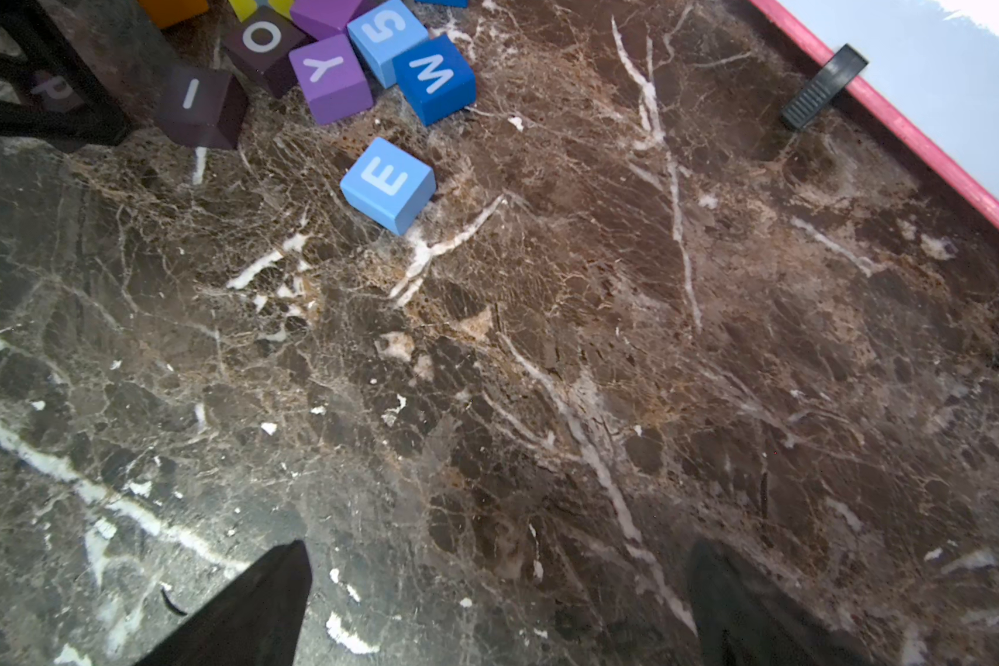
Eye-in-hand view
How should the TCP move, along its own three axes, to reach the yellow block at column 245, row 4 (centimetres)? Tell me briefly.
That's 12.3 cm left, 14.0 cm up and 17.9 cm forward.
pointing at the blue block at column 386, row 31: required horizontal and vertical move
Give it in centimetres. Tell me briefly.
About 5.4 cm left and 12.9 cm up.
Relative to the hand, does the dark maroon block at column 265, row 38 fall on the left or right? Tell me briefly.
That's left.
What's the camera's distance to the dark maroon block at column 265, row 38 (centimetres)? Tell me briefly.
Depth: 19.1 cm.
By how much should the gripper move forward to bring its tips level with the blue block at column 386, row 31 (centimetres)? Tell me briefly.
Close to 17.4 cm.
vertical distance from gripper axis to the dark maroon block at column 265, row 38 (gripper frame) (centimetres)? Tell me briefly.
Should be 12.6 cm up.
